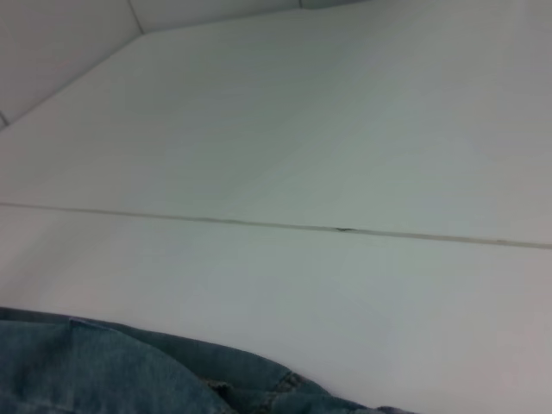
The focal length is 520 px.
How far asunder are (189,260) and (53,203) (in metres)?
0.254

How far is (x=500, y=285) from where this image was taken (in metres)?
0.335

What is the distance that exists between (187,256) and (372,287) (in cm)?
17.2

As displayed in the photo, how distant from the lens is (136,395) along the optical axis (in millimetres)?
339

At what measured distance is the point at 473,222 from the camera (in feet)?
1.275

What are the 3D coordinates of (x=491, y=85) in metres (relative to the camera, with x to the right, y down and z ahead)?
(0.217, -0.127, 0.546)

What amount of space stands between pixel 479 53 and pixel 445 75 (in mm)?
58

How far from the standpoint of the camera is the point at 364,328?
33.7 cm

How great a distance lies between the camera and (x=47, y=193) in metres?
0.642

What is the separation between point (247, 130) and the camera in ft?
2.053

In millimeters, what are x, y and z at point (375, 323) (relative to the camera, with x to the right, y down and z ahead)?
(61, 74, 338)

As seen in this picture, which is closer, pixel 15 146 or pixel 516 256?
pixel 516 256

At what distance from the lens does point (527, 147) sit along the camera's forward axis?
0.443 m

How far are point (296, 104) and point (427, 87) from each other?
6.17 inches

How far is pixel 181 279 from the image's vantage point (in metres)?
0.432

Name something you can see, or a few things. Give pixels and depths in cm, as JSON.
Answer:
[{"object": "shorts", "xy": [103, 371], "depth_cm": 36.6}]

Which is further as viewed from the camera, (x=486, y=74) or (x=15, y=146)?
(x=15, y=146)

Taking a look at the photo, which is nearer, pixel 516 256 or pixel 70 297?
pixel 516 256
